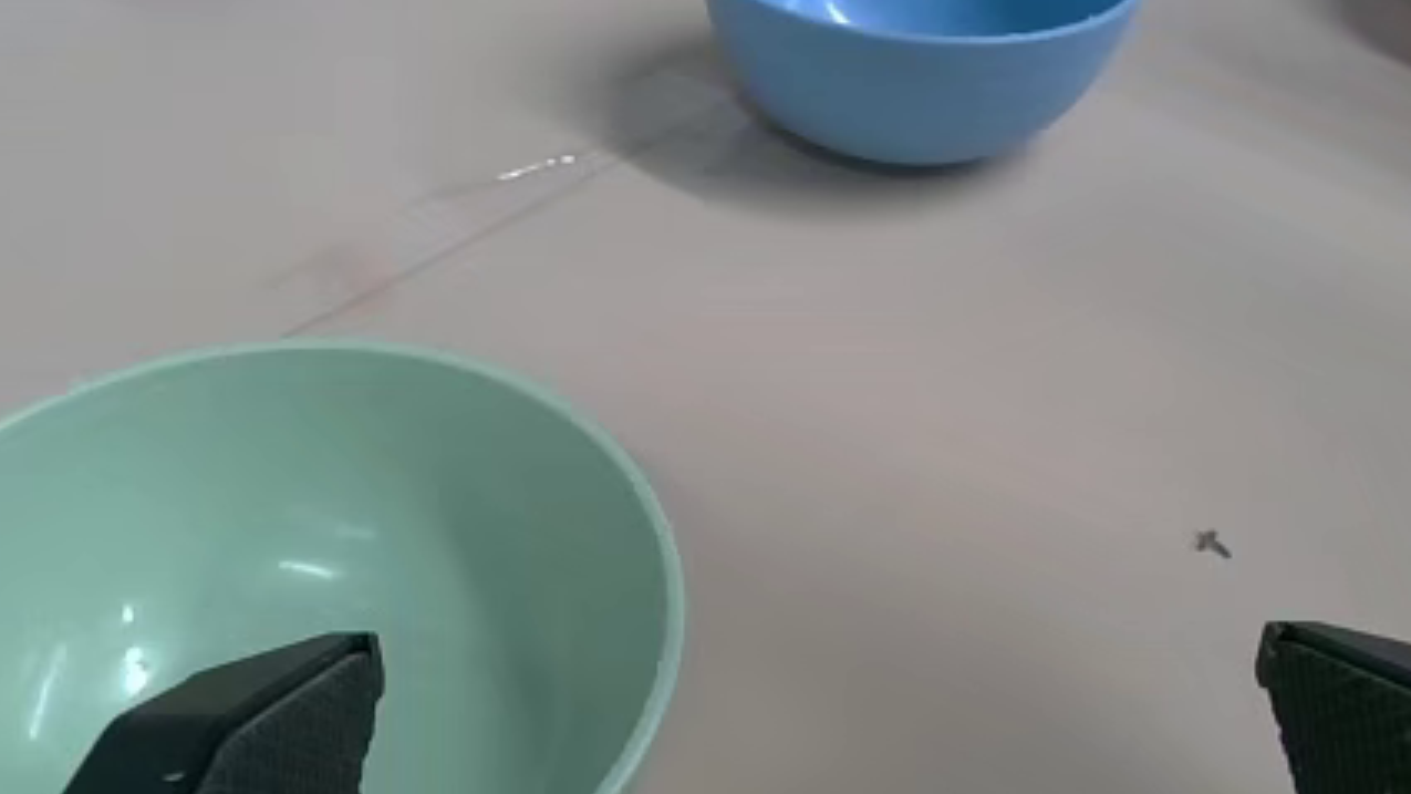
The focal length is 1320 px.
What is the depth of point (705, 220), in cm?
39.7
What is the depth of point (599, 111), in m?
0.444
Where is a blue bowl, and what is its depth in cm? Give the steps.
Position in the image: (987, 48)
Opposite edges: (712, 16), (1130, 16)
Apparent span = 1130 - 712 = 418 px
Real span: about 11.9 cm
Depth = focal length * real span / apparent span = 1320 * 11.9 / 418 = 37.6 cm
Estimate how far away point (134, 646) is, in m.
0.253
